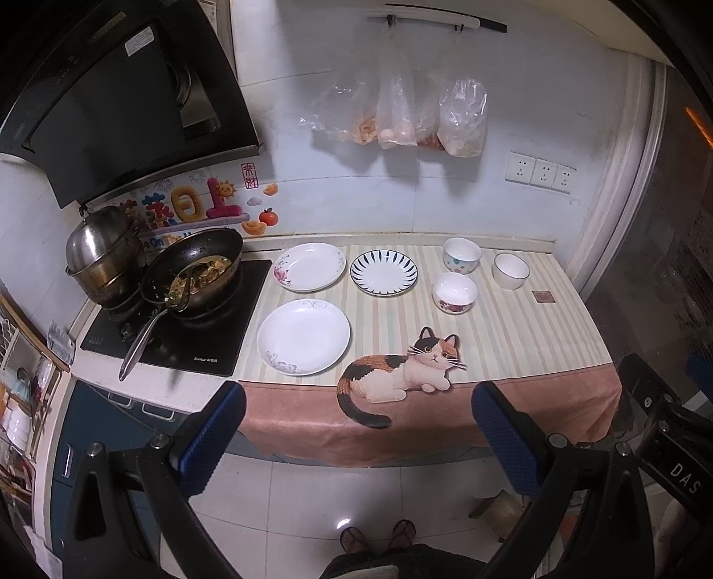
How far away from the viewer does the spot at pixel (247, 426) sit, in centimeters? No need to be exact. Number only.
48
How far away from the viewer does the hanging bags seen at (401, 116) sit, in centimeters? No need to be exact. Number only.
47
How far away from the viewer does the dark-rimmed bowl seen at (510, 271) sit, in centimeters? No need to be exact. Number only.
71
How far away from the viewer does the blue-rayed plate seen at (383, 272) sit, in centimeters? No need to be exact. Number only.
75
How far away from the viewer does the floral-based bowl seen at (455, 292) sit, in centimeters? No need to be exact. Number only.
69
